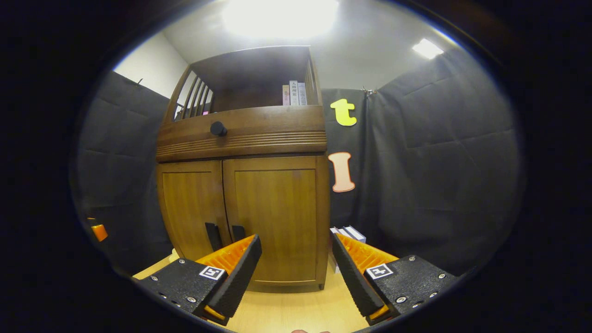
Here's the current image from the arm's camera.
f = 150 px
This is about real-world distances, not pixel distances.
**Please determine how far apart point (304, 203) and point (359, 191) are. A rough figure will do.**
782mm.

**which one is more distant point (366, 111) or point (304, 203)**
Point (366, 111).

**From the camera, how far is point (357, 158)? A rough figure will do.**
1052mm.

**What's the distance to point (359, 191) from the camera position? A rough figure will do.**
1004mm.

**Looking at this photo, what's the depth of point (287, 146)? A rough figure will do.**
354mm.

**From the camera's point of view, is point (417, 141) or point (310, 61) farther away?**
Point (417, 141).

